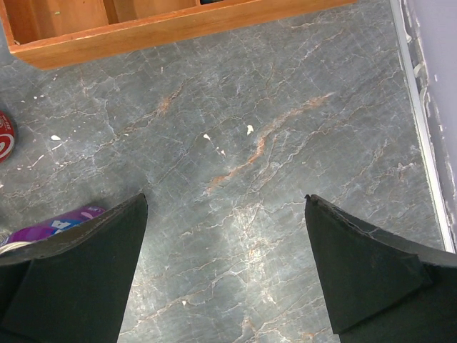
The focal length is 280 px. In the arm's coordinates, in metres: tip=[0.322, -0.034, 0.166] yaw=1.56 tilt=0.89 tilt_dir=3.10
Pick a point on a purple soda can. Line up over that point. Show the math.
Purple soda can: at (51, 226)
Going straight down, the gripper lands at: (220, 187)
Gap right in the image ≈ -0.129 m
Gap up in the image ≈ -0.024 m
Image right, in the arm's axes = (cos(yaw), sin(yaw)) = (cos(1.56), sin(1.56)) = (0.011, 1.000)
Image up, in the arm's axes = (-sin(yaw), cos(yaw)) = (-1.000, 0.011)
Move = gap right × image right + gap up × image up = -0.129 × (0.011, 1.000) + (-0.024) × (-1.000, 0.011) = (0.023, -0.129) m
New position = tip + move = (0.322, -0.034) + (0.023, -0.129) = (0.345, -0.163) m
Distance to move = √(0.023² + (-0.129)²) = 0.131 m
Lined up before the move (within 0.02 m)? 0.131 ≥ 0.02, so no
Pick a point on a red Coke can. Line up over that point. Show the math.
Red Coke can: at (7, 130)
Going straight down, the gripper lands at: (220, 187)
Gap right in the image ≈ -0.213 m
Gap up in the image ≈ 0.058 m
Image right, in the arm's axes = (cos(yaw), sin(yaw)) = (cos(1.56), sin(1.56)) = (0.011, 1.000)
Image up, in the arm's axes = (-sin(yaw), cos(yaw)) = (-1.000, 0.011)
Move = gap right × image right + gap up × image up = -0.213 × (0.011, 1.000) + 0.058 × (-1.000, 0.011) = (-0.060, -0.212) m
New position = tip + move = (0.322, -0.034) + (-0.060, -0.212) = (0.262, -0.246) m
Distance to move = √((-0.060)² + (-0.212)²) = 0.220 m
Lined up before the move (within 0.02 m)? 0.220 ≥ 0.02, so no
